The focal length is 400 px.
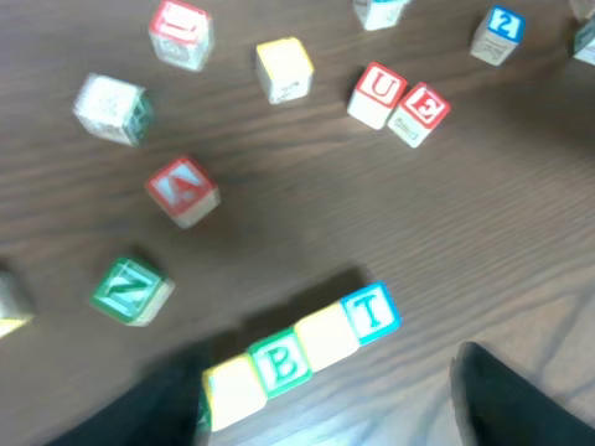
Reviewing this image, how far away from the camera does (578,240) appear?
0.999ft

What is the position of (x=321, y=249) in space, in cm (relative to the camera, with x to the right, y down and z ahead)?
(1.7, 1.9, 28.1)

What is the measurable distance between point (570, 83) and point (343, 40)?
0.700 ft

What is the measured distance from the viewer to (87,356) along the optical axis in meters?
0.25

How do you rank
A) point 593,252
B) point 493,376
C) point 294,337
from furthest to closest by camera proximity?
point 593,252
point 294,337
point 493,376

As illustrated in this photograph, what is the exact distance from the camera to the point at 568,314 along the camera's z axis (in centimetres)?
28.7

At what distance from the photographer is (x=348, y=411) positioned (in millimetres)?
254

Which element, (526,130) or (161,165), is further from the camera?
(526,130)

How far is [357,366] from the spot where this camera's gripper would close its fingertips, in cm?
18.1

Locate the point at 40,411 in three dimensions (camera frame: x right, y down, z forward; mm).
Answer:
(-145, 107, 238)

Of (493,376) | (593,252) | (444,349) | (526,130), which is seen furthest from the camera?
(526,130)

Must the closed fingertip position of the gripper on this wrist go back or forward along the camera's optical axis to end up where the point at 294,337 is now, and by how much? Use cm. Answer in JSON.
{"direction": "forward", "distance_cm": 13.9}

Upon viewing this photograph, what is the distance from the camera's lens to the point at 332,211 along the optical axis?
0.29 m

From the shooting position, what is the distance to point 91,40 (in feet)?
1.00

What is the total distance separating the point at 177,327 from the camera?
0.845 ft

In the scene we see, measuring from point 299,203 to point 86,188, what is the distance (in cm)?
14.1

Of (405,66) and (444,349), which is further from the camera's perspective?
(405,66)

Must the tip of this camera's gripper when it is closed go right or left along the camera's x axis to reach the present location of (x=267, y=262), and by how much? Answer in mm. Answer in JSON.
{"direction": "left", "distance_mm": 27}

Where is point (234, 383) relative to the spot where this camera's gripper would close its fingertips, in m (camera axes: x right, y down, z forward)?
(-0.041, 0.054, 0.129)

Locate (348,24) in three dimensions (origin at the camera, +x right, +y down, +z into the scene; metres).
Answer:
(0.044, -0.168, 0.336)

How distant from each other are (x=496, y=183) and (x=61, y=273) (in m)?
0.32

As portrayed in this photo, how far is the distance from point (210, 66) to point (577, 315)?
0.34m

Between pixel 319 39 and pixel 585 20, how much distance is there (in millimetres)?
264

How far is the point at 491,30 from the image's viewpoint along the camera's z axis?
31.4 centimetres

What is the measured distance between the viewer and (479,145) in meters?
0.32

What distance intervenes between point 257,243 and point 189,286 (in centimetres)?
5.2

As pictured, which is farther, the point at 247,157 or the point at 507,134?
the point at 507,134
